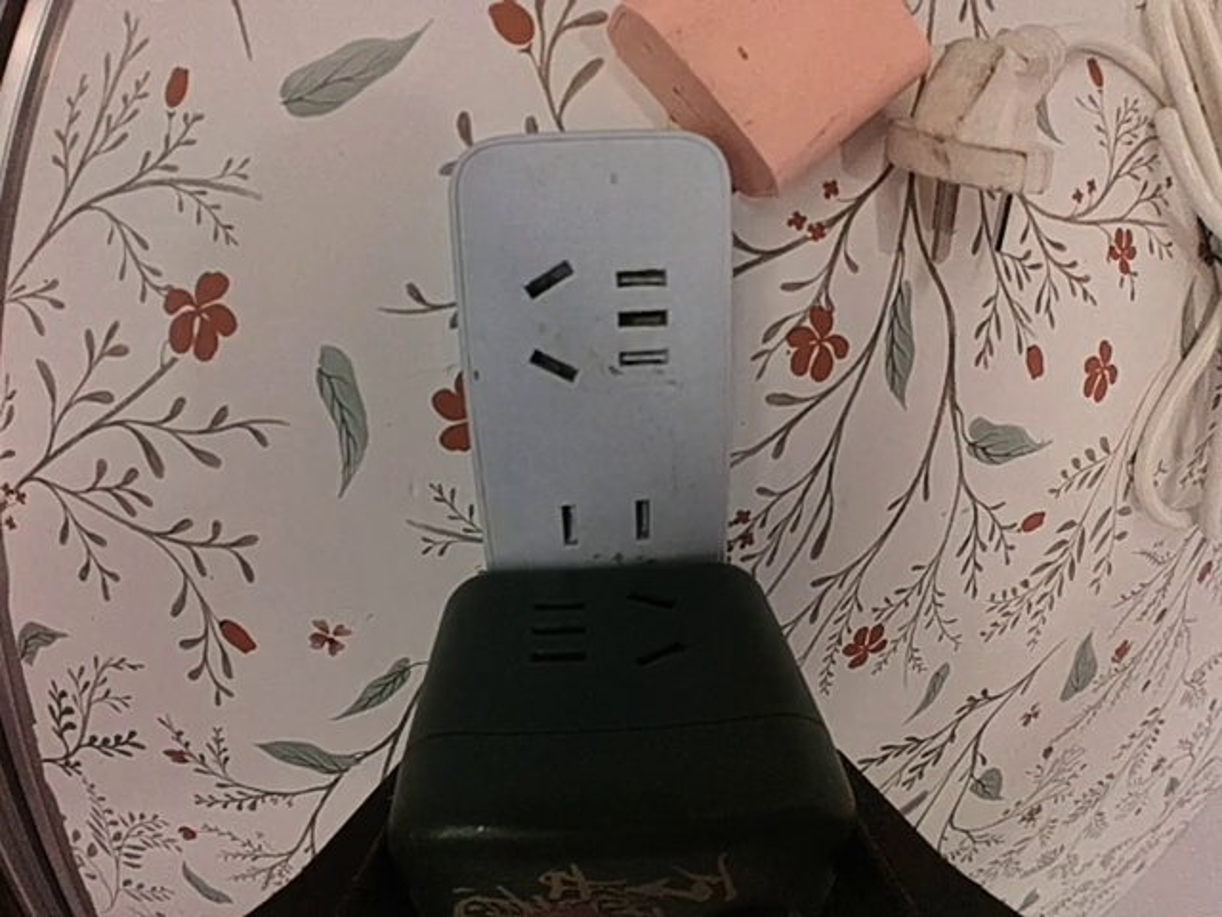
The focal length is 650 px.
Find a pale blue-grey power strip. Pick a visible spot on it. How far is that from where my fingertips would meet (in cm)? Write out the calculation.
Where the fingertips would meet: at (622, 789), depth ≈ 9.3 cm
Pale blue-grey power strip: at (587, 346), depth ≈ 10.2 cm
Forward = object depth - fingertip depth = 10.2 - 9.3 = 0.9 cm
Right of the fingertips ≈ -0.6 cm
Down from the fingertips ≈ -7.0 cm
Distance = √(forward² + right² + down²) = √(0.9² + (-0.6)² + (-7.0)²) = 7.1 cm
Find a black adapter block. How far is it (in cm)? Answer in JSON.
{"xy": [623, 707], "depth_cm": 7.9}
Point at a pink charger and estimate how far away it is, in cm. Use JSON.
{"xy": [776, 67], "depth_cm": 8.9}
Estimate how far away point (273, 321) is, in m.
0.118
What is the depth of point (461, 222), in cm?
9.3
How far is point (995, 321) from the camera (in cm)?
14.0
